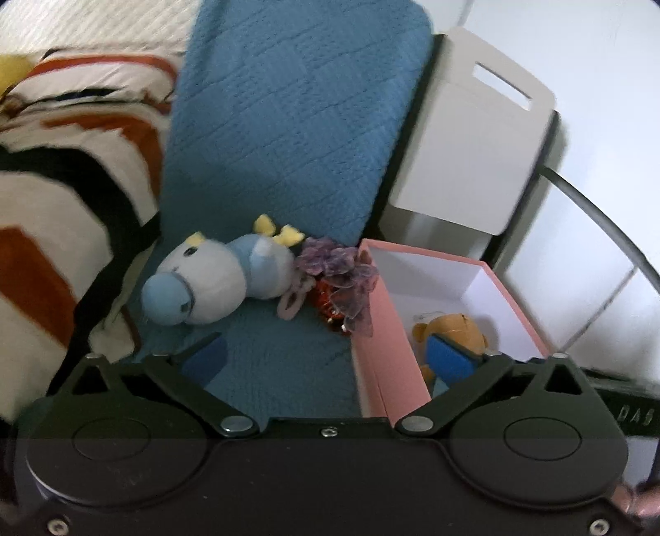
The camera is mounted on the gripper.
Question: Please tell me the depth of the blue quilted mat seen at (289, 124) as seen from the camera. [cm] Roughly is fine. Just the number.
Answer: 44

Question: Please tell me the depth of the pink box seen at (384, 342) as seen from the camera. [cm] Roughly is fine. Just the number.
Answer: 42

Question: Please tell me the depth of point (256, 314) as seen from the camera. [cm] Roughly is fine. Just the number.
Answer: 50

